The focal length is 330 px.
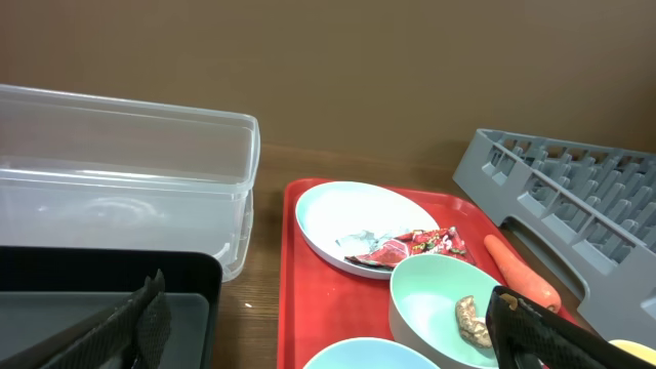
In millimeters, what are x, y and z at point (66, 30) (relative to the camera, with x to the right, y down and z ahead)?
(-392, -233, 492)

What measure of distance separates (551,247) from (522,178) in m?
0.104

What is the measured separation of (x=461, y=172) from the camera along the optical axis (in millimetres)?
604

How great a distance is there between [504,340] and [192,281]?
0.266m

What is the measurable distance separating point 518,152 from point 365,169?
0.295 meters

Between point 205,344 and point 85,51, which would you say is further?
point 85,51

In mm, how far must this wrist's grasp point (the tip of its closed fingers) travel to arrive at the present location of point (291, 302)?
224

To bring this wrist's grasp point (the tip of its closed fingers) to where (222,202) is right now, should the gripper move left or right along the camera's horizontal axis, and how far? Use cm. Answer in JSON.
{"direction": "left", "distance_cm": 9.0}

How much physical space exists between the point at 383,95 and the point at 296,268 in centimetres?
36.9

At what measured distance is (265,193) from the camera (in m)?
0.462

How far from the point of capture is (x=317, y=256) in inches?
14.47

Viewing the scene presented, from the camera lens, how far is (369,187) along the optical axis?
0.498 metres

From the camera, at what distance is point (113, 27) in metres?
0.495

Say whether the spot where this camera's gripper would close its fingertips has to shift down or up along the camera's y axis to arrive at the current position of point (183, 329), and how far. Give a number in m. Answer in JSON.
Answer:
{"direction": "down", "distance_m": 0.081}

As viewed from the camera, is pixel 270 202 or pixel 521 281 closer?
pixel 521 281

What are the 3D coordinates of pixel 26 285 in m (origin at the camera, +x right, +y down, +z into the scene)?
(-0.244, 0.080, 0.266)

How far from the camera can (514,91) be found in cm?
60.6

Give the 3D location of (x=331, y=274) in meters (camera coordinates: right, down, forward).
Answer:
(0.003, 0.092, 0.348)

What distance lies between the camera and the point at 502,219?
49.3 cm

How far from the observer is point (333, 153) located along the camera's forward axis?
24.83 inches

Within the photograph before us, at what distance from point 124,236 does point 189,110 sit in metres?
0.164

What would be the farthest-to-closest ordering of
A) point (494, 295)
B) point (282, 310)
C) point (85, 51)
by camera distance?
point (85, 51) → point (282, 310) → point (494, 295)

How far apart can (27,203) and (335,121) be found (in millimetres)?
444

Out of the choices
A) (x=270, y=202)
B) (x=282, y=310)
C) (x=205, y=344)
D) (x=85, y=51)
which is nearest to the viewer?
(x=205, y=344)

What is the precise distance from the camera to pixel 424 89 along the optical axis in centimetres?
58.9

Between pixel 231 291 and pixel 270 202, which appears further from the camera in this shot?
pixel 270 202

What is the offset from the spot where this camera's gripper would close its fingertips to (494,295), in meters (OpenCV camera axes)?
(0.047, -0.003, -0.003)
